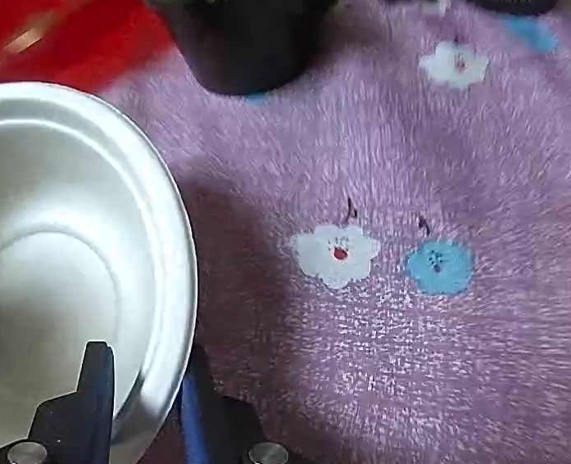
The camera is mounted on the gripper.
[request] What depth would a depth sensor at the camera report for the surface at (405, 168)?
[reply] 164 millimetres.
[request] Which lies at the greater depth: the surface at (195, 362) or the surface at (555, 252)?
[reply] The surface at (555, 252).
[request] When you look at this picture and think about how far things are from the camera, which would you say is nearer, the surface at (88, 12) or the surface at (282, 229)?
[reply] The surface at (282, 229).
